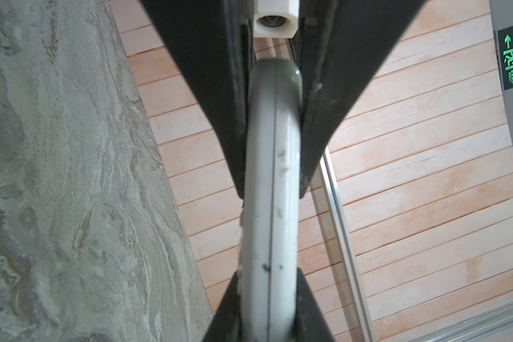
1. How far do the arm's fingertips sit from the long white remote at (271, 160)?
5.5 cm
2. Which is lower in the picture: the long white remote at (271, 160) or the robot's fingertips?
the robot's fingertips
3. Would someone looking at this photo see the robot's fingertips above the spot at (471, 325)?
yes
